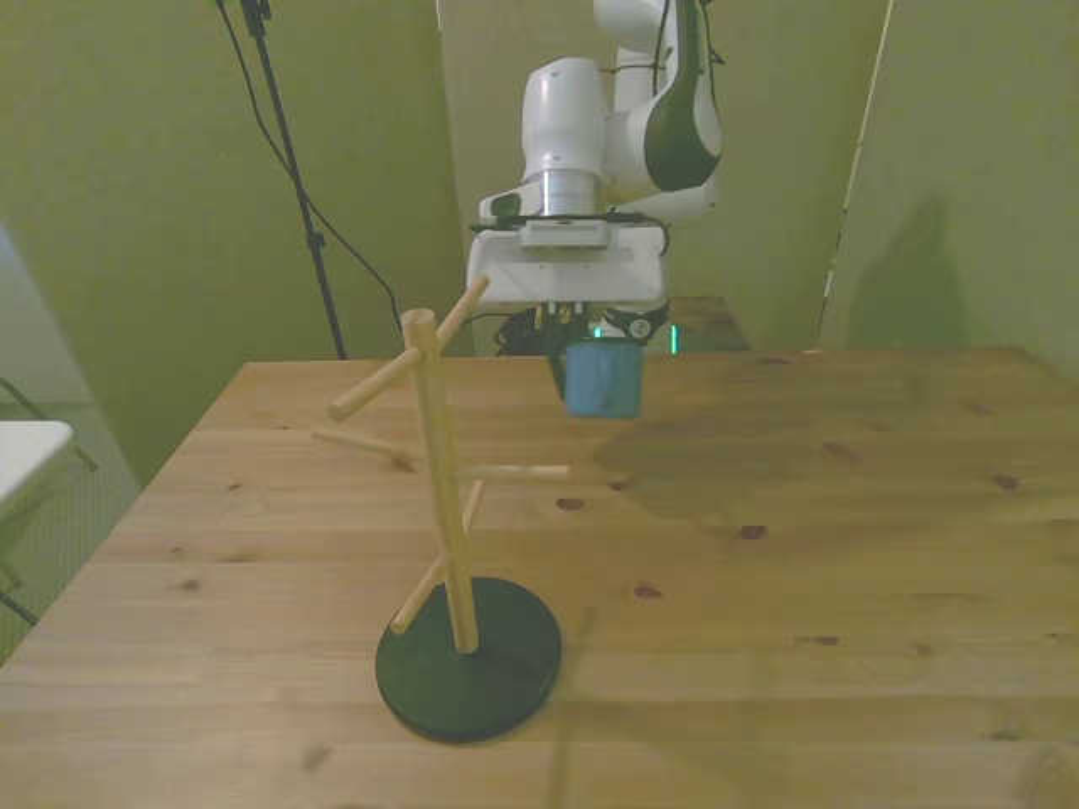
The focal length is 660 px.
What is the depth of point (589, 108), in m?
0.666
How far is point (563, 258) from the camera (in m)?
0.673
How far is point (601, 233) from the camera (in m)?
0.674
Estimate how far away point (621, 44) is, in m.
0.803
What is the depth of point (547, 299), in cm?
67.7
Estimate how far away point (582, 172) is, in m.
0.657
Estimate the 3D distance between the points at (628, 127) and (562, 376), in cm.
28.0
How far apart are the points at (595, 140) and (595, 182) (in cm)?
4.5
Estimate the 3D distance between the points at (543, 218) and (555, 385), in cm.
16.8
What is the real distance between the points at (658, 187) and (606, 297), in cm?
13.5
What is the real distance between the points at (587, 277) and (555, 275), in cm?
3.2
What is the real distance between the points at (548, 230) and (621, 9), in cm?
31.3
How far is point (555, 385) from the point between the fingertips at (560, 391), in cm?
1.4
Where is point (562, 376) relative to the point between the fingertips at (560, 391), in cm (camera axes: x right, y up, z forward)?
0.1, 1.5, -1.0
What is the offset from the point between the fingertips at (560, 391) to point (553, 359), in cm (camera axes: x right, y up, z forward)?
-0.7, 3.2, -0.9
